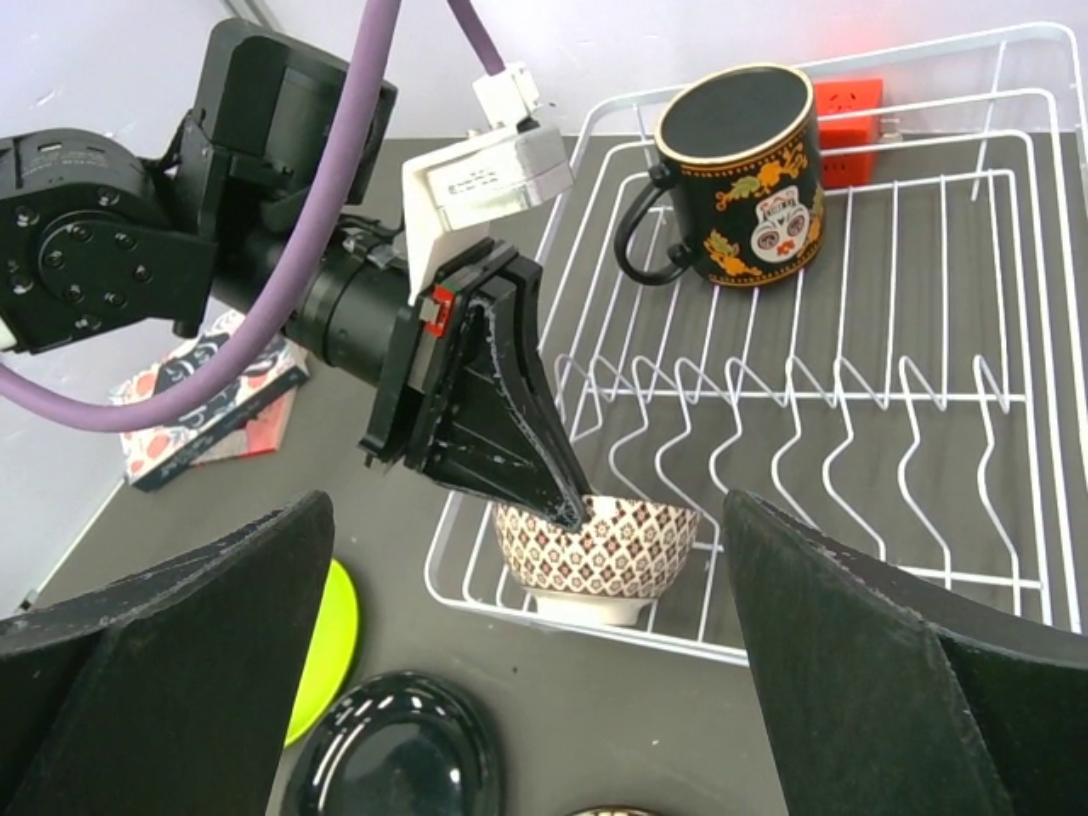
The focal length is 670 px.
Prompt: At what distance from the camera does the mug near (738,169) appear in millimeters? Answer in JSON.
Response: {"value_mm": 415}

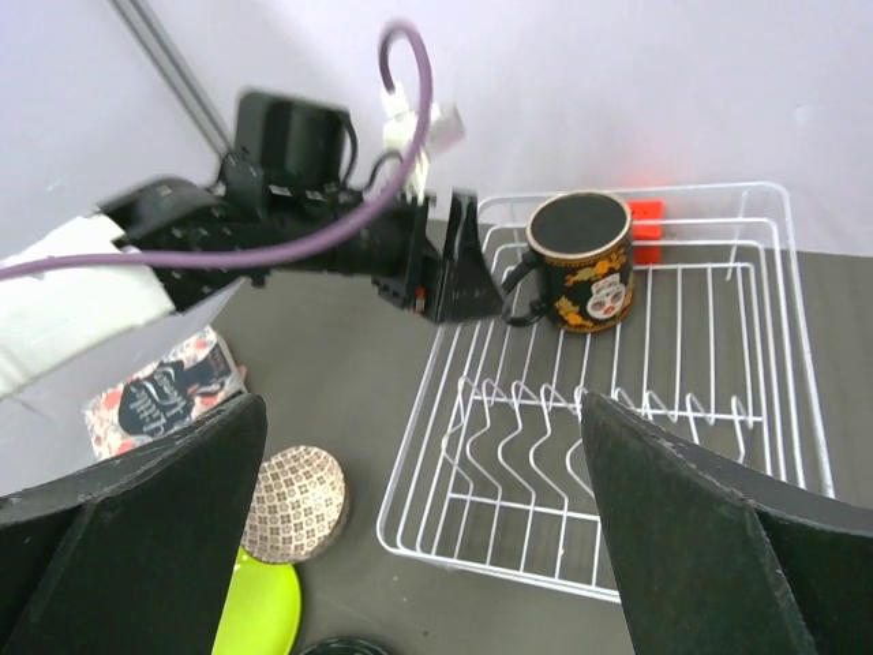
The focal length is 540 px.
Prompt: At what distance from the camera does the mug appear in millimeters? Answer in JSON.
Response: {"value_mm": 499}

